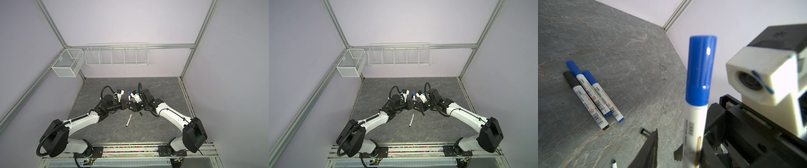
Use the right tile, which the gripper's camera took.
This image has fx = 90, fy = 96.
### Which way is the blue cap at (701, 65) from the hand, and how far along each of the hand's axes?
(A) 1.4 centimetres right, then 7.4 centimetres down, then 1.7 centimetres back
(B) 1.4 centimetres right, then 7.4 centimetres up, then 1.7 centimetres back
(B)

